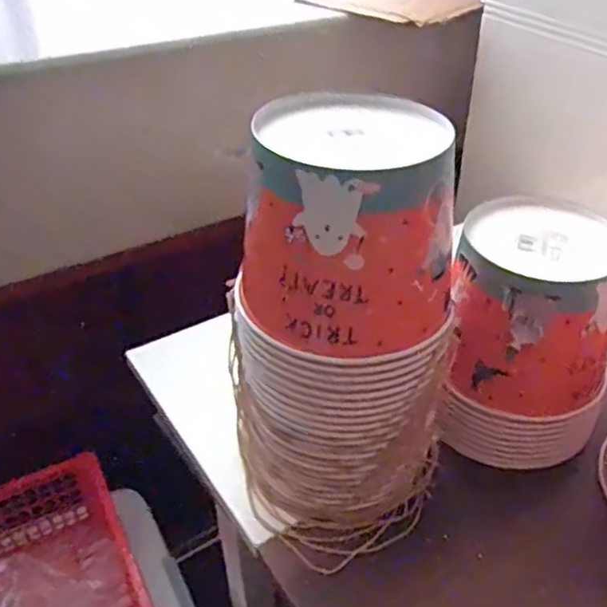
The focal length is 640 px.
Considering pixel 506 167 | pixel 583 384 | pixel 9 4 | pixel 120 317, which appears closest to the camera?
pixel 583 384

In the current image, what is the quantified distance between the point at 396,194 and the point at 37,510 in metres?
0.81

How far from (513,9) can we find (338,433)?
74.5cm

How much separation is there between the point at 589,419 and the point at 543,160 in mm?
527

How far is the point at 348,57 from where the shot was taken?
1.03m

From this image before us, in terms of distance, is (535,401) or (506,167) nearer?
(535,401)

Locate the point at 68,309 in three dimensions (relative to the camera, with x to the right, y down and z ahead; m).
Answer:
(-0.315, 0.009, 0.884)

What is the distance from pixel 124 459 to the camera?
99.6 cm

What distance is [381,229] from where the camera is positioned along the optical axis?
0.39 meters

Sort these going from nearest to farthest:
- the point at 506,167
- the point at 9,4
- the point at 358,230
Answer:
the point at 358,230 → the point at 506,167 → the point at 9,4

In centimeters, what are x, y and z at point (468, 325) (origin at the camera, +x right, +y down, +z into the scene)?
(13.9, 1.8, 52.6)

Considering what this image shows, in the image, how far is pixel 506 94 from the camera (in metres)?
0.99

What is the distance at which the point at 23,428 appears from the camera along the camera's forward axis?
2.959ft

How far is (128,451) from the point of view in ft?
3.27

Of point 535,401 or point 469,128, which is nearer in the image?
point 535,401

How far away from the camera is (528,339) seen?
49.7cm

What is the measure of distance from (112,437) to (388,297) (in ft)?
2.25

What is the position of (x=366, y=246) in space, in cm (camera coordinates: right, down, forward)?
(3.9, -3.6, 39.4)

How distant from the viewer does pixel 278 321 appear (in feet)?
1.45

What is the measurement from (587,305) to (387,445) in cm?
18.9

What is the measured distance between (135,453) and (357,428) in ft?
2.00

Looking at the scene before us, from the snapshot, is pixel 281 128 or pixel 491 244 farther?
pixel 491 244

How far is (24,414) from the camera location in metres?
0.89
